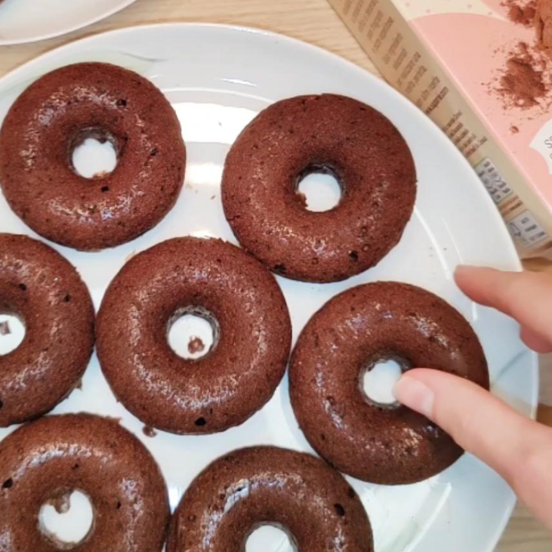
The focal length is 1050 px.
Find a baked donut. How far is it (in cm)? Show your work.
Position in the image: (354, 355)
Endpoints: (358, 478), (402, 284)
Size in pixels = √((402 − 358)² + (478 − 284)²) = 199 px
Real size ≈ 7.4 cm
Distance = focal length × real size ÷ size in pixels = 1050 × 7.4 ÷ 199 = 39.0 cm
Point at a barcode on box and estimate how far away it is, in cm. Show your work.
Position in the image: (493, 181)
Endpoints: (480, 161), (505, 198)
Size in pixels = √((505 − 480)² + (198 − 161)²) = 45 px
Real size ≈ 1.7 cm
Distance = focal length × real size ÷ size in pixels = 1050 × 1.7 ÷ 45 = 39.7 cm
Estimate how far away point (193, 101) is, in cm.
42.6
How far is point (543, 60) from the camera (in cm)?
37.3
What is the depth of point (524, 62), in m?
0.374
